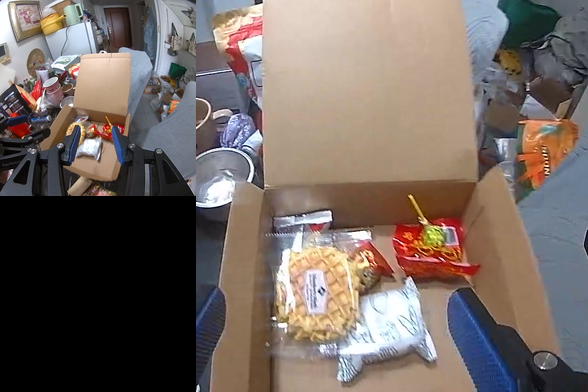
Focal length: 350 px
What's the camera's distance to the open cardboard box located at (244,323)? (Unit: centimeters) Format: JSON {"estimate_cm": 25.0}
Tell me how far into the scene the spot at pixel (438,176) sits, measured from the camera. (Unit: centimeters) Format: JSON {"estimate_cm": 37.2}
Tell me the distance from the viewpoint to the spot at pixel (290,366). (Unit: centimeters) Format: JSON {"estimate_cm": 31.6}
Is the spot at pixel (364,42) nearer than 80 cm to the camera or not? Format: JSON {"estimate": true}
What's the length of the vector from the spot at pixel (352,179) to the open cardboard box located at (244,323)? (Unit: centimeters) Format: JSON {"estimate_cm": 17.9}
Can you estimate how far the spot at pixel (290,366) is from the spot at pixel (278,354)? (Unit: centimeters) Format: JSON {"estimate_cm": 1.9}
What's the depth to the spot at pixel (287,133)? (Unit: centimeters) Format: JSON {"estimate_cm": 34.0}
